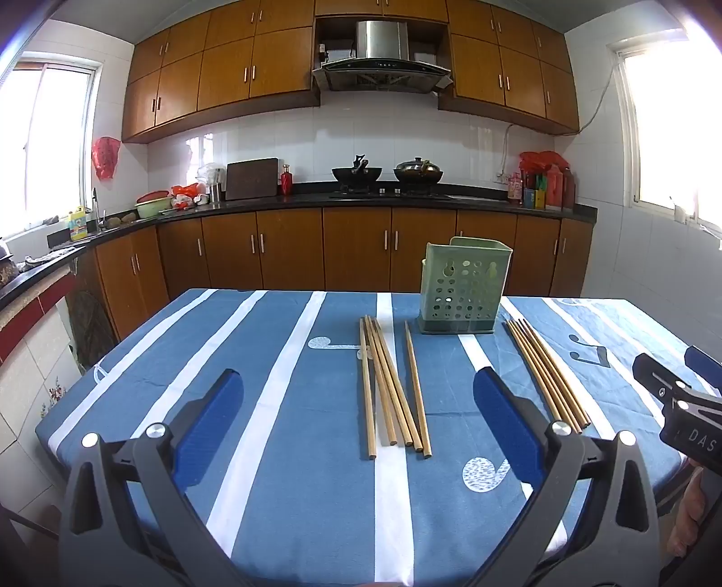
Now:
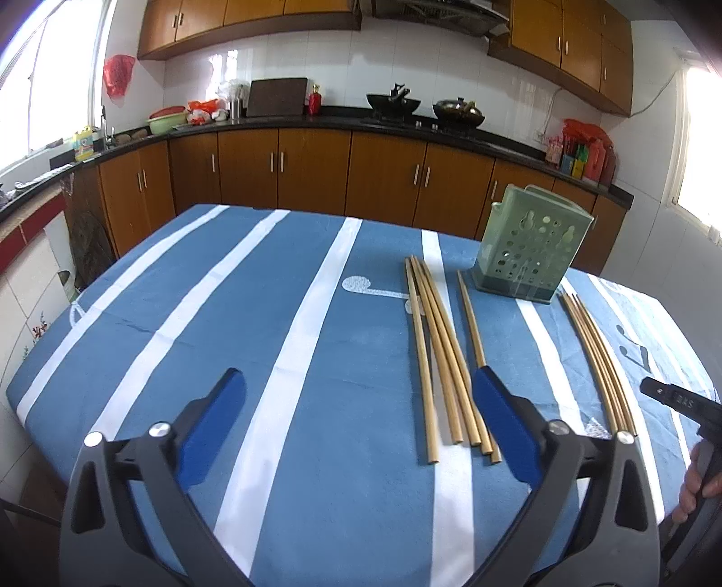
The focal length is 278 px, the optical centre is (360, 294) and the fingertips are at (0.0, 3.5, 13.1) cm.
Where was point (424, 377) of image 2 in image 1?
[367, 402]
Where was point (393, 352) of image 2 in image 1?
[345, 387]
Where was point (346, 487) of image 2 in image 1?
[308, 478]
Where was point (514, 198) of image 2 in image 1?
[432, 253]
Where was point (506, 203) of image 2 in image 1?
[428, 258]
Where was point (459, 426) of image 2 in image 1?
[394, 432]
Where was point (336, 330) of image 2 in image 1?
[302, 376]
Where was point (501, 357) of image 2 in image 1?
[437, 382]
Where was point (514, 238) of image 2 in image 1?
[441, 285]
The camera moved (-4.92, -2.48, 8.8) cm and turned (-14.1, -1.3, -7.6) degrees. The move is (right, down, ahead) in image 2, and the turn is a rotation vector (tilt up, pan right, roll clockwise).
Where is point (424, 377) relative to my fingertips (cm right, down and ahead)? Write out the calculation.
Match in image 1: (367, 402)
Lens distortion: too large to triangulate
Estimated depth ≈ 21.9 cm
Right of the camera ≈ 5.4 cm
Down from the camera ≈ 6.9 cm
From the fingertips = (right, down, depth) - fingertips = (5.4, 6.9, 21.9) - (0.0, 3.5, 13.1) = (5.4, 3.4, 8.8) cm
Is that point where the fingertips would close? no
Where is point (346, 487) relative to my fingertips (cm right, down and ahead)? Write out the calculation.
Match in image 1: (308, 478)
Lens distortion: noticeable, but triangulation still works here
With the camera's turn undone = (308, 478) rotated by (14.1, 1.3, 7.6) degrees = (303, 385)
Disparity in y = 385 - 487 = -102 px
Pixels from centre = 385 - 294 = 91 px
Depth = (focal length × move down - pixels from centre × move ahead) / disparity = (278 × (-2.48) - 91 × 8.8) / (-102) = (-689.44 - 800.8) / (-102) = -1490.24 / (-102) = 14.6 cm
Right of the camera ≈ -0.9 cm
Down from the camera ≈ 12.3 cm
From the fingertips = (right, down, depth) - fingertips = (-0.9, 12.3, 14.6) - (0.0, 3.5, 13.1) = (-0.9, 8.8, 1.5) cm
Is that point where the fingertips would close? no
